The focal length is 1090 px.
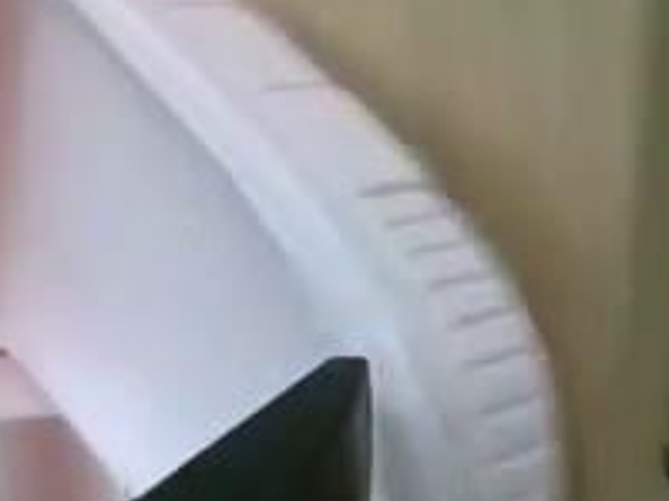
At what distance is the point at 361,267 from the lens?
12.6cm

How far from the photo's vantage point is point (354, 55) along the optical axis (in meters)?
0.16

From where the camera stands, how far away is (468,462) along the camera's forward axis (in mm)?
123

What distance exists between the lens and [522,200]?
0.14 m

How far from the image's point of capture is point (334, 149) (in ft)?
0.45

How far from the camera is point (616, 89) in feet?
0.41

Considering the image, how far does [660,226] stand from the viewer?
13.0 centimetres

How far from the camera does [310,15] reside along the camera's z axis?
165 mm

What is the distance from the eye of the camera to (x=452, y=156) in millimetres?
147
